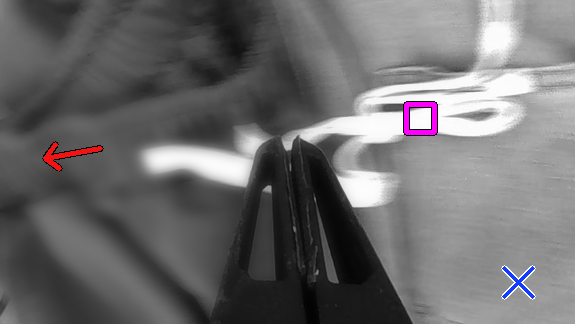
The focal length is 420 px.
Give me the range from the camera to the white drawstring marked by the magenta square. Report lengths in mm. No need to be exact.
approx. 173 millimetres
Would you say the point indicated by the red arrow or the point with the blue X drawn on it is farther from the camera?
the point with the blue X drawn on it
